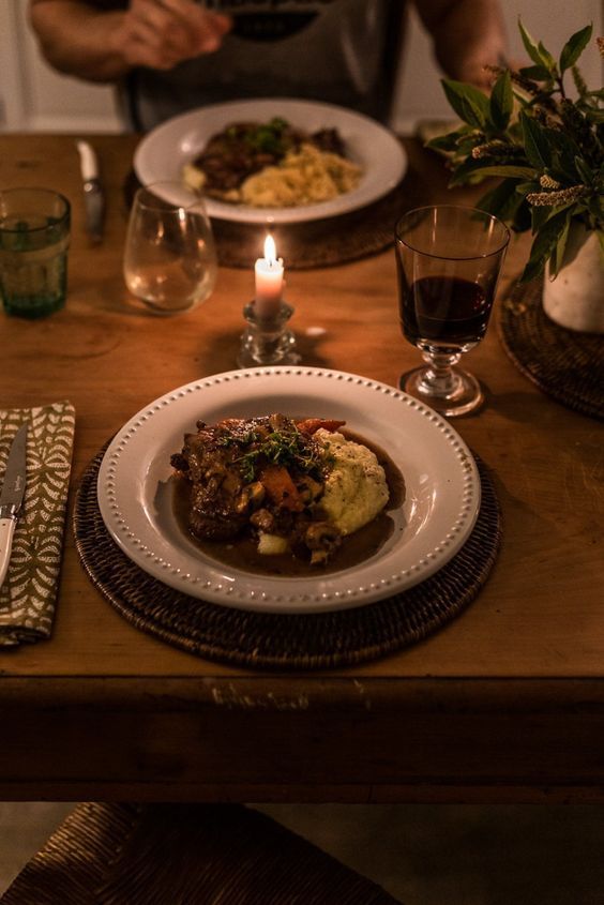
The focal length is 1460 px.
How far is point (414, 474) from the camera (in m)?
1.071
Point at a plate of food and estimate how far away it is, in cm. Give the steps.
Position in the image: (287, 489)
Edges: (101, 486), (477, 493)
Size in pixels = √((477 − 101)² + (493 − 486)²) = 376 px
Actual size ≈ 26.4 cm
Depth = focal length × actual size ÷ size in pixels = 1460 × 26.4 ÷ 376 = 102.5 cm
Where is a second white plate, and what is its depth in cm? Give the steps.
Position in the image: (299, 114)
Edges: (138, 146), (406, 161)
Size in pixels = √((406 − 138)² + (161 − 146)²) = 268 px
Actual size ≈ 27.8 cm
Depth = focal length × actual size ÷ size in pixels = 1460 × 27.8 ÷ 268 = 151.4 cm
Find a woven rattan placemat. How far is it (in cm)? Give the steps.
Position in the image: (285, 629)
Edges: (92, 581), (468, 603)
Size in pixels = √((468 − 92)² + (603 − 581)²) = 377 px
Actual size ≈ 24.7 cm
Depth = focal length × actual size ÷ size in pixels = 1460 × 24.7 ÷ 377 = 95.7 cm
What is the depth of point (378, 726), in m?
0.963
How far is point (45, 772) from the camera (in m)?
0.997
